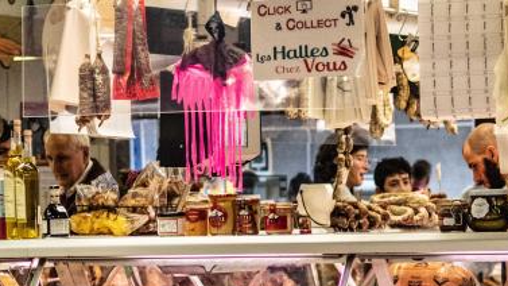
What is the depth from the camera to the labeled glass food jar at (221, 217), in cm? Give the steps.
Edge pixels: (221, 194), (220, 235)
True span parallel to the image plane ≈ 15.4 cm
Span in the image = √((221 - 220)² + (235 - 194)²) = 41 px
Focal length ≈ 1250 px
Distance from the camera = focal length × true span / span in the image = 1250 × 15.4 / 41 = 469.5 cm
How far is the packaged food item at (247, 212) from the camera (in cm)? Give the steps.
Edge pixels: (247, 195), (247, 235)
True span parallel to the image plane ≈ 14.9 cm
Span in the image = 235 - 195 = 40 px
Distance from the camera = focal length × true span / span in the image = 1250 × 14.9 / 40 = 465.6 cm
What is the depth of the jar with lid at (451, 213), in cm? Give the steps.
Edge pixels: (451, 199), (451, 231)
True span parallel to the image plane ≈ 11.3 cm
Span in the image = 231 - 199 = 32 px
Distance from the camera = focal length × true span / span in the image = 1250 × 11.3 / 32 = 441.4 cm
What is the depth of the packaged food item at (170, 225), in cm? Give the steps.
Edge pixels: (156, 224), (183, 224)
True span parallel to the image plane ≈ 10.7 cm
Span in the image = 183 - 156 = 27 px
Distance from the camera = focal length × true span / span in the image = 1250 × 10.7 / 27 = 495.4 cm
